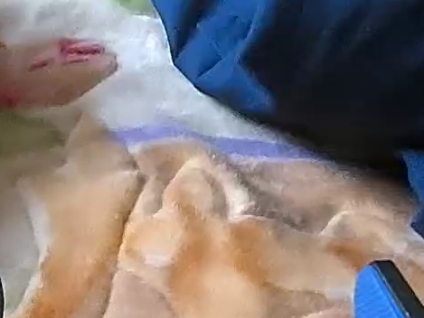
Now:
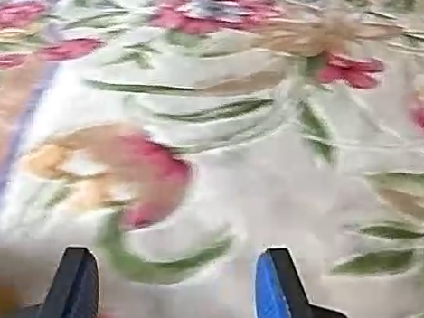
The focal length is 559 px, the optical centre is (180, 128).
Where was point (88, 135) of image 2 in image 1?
out of view
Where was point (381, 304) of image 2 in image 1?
out of view
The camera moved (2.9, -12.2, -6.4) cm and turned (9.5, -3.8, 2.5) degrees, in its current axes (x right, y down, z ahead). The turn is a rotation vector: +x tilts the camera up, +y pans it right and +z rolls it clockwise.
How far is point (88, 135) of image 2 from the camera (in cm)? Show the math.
Match in image 1: out of view, so can't triangulate
Estimated depth ≈ 55.2 cm
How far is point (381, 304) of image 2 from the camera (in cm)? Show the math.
Match in image 1: out of view, so can't triangulate
Estimated depth ≈ 36.5 cm
